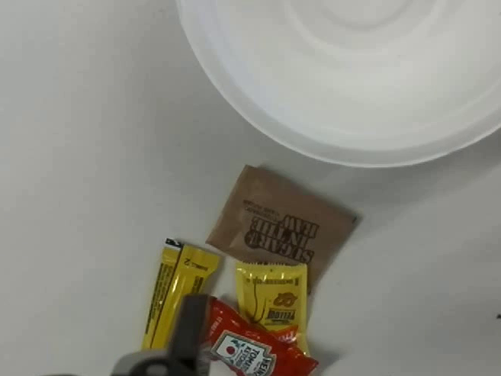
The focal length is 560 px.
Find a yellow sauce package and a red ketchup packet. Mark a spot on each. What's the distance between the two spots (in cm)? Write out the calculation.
Yellow sauce package: pixel (273, 292), depth ~ 29.9 cm
Red ketchup packet: pixel (261, 356), depth ~ 30.7 cm
Gap across the image ~ 3.6 cm
Depth gap = 30.7 - 29.9 = 0.8 cm
Total distance = sqrt(gap across the image**2 + depth gap**2) = sqrt(3.6**2 + 0.8**2) = 3.7 cm
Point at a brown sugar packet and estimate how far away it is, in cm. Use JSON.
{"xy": [284, 218], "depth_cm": 28.7}
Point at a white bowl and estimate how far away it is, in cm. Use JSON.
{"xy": [376, 94], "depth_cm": 25.2}
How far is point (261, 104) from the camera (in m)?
0.219
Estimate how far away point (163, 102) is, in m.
0.271
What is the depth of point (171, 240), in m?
0.293
